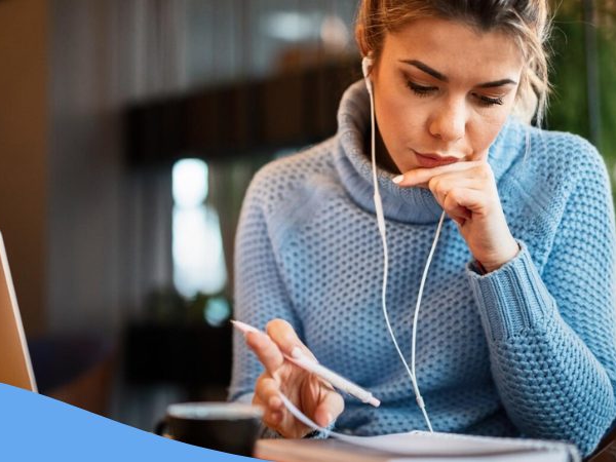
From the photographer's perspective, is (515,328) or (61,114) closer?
(515,328)

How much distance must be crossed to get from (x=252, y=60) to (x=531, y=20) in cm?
313

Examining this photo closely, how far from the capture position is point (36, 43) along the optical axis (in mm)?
3771

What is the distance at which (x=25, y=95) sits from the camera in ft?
12.4

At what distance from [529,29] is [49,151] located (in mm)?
3176

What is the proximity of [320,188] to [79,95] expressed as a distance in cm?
297

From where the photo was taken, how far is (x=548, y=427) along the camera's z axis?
96 cm

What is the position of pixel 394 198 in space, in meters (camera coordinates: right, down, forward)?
(0.11, -0.04, 1.09)

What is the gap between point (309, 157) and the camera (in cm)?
125

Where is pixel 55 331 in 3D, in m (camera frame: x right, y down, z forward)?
(-1.12, 0.45, 3.84)

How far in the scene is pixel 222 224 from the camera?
12.4 ft

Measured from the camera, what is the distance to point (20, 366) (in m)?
0.86

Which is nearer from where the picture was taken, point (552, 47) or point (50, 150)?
point (552, 47)

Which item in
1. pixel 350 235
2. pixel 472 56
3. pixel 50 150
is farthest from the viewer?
pixel 50 150

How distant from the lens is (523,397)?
0.95m

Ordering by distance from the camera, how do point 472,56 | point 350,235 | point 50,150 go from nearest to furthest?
1. point 472,56
2. point 350,235
3. point 50,150

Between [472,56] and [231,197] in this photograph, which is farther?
[231,197]

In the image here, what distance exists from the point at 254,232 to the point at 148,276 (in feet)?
9.81

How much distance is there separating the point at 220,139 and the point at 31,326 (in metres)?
1.18

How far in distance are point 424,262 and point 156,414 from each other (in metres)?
3.17

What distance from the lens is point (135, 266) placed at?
4.10 metres

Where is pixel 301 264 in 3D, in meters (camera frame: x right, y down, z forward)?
(-0.01, 0.05, 1.18)

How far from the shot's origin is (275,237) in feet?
3.93
